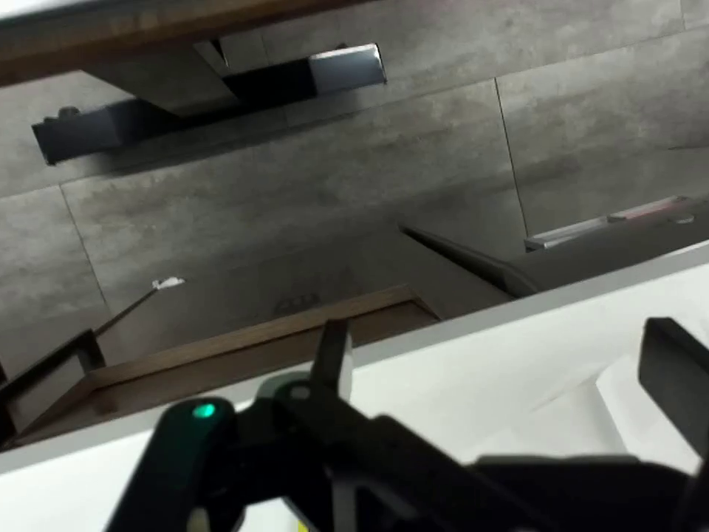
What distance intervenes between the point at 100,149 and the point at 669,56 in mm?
1227

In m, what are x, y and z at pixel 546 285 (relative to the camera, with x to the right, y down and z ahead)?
(0.141, 0.014, 0.389)

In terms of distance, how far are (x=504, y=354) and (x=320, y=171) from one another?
89.0 centimetres

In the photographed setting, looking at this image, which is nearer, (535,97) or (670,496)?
(670,496)

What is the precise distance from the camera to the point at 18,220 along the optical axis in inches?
45.85

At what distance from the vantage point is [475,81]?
1.176 m

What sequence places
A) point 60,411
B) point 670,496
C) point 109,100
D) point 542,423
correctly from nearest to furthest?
point 670,496 < point 542,423 < point 60,411 < point 109,100

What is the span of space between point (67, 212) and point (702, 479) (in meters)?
1.269

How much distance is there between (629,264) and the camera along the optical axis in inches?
15.05

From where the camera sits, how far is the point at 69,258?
46.53 inches

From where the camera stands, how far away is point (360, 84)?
40.97 inches

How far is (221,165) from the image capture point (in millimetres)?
1159

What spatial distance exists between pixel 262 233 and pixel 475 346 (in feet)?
2.950

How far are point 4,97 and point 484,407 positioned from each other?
117.2 centimetres

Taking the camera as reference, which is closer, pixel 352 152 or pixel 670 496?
pixel 670 496

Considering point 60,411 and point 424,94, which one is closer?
point 60,411

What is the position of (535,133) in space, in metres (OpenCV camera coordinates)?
(0.409, -0.300, 1.200)

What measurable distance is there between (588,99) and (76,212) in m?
1.136

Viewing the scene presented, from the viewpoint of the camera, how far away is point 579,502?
0.084 metres

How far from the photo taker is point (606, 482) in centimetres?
8.8

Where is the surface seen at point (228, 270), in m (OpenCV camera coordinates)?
(-0.265, 0.009, 1.173)

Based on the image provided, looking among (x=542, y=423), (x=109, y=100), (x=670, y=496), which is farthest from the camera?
(x=109, y=100)

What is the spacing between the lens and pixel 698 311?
34.0 centimetres
